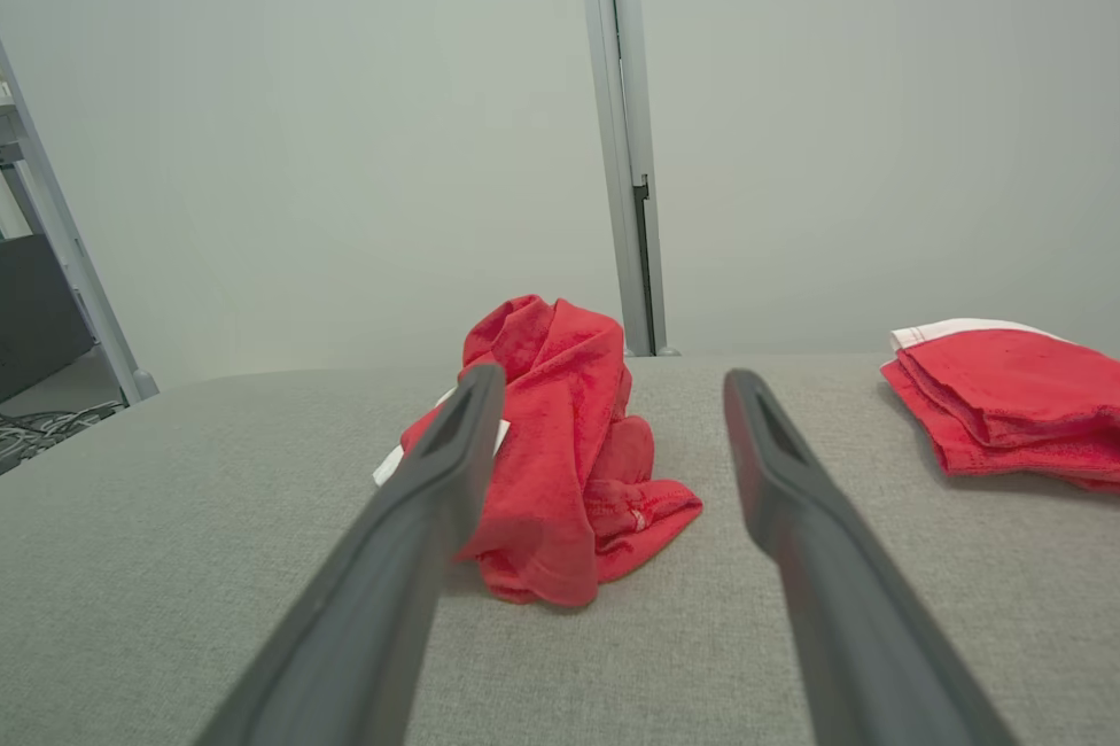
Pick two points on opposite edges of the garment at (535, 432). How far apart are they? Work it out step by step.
Real size ≈ 16.3 cm
Edges: (483, 319), (603, 581)
Size in pixels = √((603 − 483)² + (581 − 319)²) = 288 px
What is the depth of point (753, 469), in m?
0.088
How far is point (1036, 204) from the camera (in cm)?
71.1
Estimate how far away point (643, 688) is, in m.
0.230
